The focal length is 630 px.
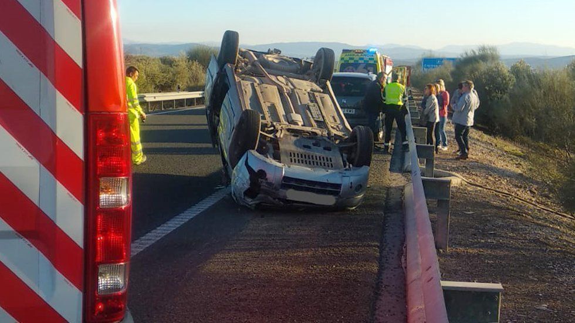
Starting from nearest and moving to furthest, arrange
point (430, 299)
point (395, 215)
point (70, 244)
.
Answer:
point (70, 244), point (430, 299), point (395, 215)

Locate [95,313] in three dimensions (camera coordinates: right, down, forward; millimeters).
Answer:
(-680, 540, 2227)

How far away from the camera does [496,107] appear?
25.6 m

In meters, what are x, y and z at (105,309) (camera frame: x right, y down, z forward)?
(-0.65, 0.53, 2.24)

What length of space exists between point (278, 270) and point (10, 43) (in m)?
3.72

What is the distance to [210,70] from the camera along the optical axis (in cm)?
1020

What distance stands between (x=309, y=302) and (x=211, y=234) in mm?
2062

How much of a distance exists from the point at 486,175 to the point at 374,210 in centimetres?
460

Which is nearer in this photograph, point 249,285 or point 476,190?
point 249,285

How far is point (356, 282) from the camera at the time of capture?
16.8 ft

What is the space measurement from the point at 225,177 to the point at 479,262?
4.29m

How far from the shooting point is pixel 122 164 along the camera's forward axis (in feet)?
7.23

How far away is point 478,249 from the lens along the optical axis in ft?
20.1

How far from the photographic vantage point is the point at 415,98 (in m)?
37.8

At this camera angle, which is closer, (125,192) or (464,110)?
(125,192)

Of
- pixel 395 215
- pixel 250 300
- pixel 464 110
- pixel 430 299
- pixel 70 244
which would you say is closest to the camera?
pixel 70 244

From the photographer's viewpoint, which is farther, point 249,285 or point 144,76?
point 144,76

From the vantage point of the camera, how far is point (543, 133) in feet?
49.7

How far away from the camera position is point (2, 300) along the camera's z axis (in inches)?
82.0

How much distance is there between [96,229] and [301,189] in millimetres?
5283

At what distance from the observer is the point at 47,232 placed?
2.07m

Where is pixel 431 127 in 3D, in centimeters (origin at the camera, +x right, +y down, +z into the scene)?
(295, -70, 1287)

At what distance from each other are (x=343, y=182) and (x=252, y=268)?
2406mm
